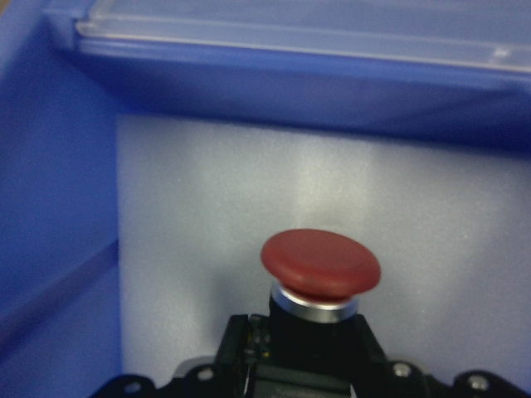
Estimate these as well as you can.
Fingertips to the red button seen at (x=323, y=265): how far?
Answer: 4.5 centimeters.
